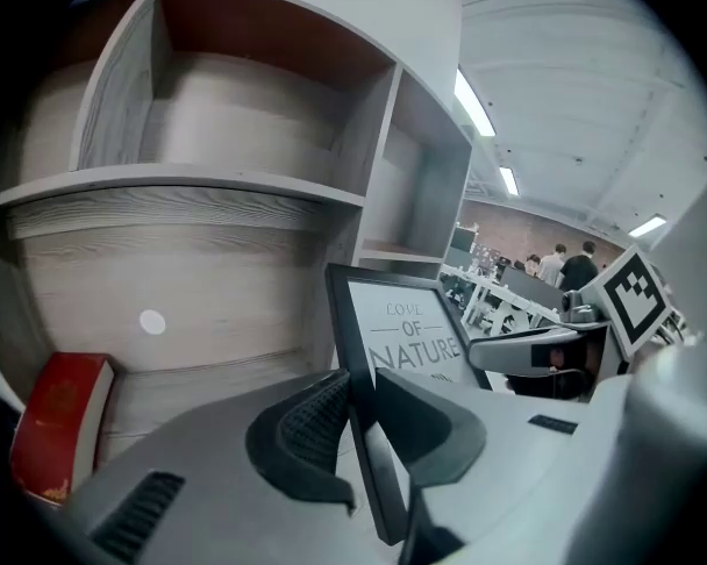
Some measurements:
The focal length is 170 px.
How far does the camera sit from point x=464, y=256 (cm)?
205.7 cm
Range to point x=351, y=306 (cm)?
12.9 cm
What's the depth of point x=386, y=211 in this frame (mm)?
393 mm
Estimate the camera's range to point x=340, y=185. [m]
0.247 m
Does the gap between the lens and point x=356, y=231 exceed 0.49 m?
no
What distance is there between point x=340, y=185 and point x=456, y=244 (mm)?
2449 mm
